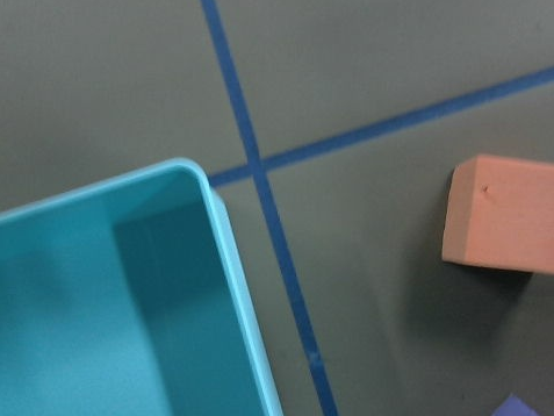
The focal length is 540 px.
**Question:** Tell me the distance from the viewpoint to point (544, 293). [cm] A rough figure will do. Tell me briefly.
**Answer:** Maybe 36 cm.

**Question:** Estimate the true distance between point (437, 171) and point (261, 28). [cm] A rough figure will do. Tell me briefly.
**Answer:** Looks like 15 cm.

**Question:** How far is point (208, 356) located from point (9, 368)? [cm] A rough figure will do. Tell me briefly.
**Answer:** It comes to 14 cm.

**Question:** At what distance from the camera does point (437, 171) appear? [cm] A rough figure will do. Tell me briefly.
**Answer:** Around 37 cm.

**Question:** what depth is point (260, 367) at
[cm] A rough figure will do. Tell me briefly.
**Answer:** I'd say 28 cm.

**Question:** Tell me the distance between the camera and point (493, 153). [cm] A rough figure will do. Tell me briefly.
**Answer:** I'd say 36 cm.

**Question:** please estimate depth for point (261, 28)
[cm] A rough figure will do. Tell me briefly.
**Answer:** Roughly 38 cm.

